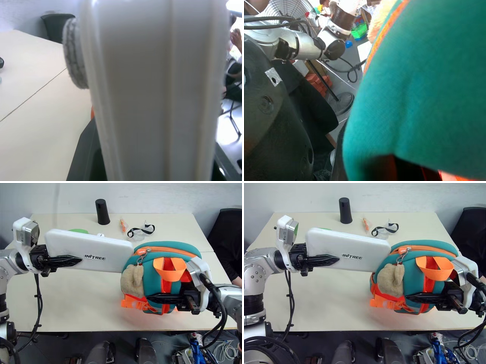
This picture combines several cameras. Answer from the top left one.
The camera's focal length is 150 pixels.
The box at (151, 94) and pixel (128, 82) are 10 mm apart.
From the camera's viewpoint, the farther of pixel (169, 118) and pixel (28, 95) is pixel (28, 95).
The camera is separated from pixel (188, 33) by 53 mm.
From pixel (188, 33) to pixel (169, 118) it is 33 mm.
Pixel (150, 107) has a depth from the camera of 59 mm.
